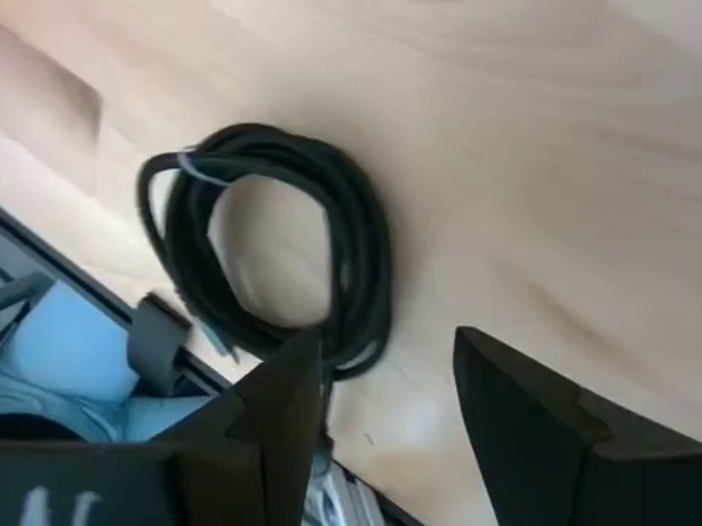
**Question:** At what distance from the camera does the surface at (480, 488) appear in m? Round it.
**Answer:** 0.18m.

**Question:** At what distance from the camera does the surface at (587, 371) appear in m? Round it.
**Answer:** 0.14m.

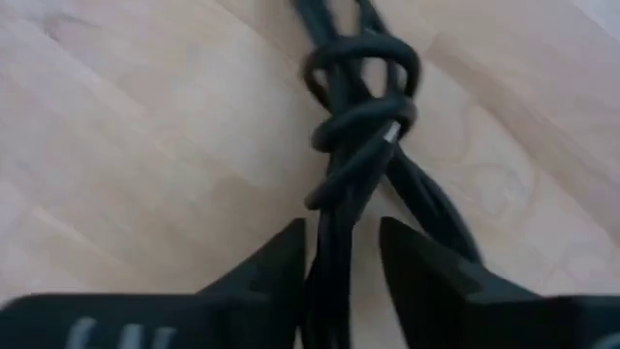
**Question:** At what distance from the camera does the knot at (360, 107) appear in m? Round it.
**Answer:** 0.09m.

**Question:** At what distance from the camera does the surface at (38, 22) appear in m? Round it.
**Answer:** 0.10m.

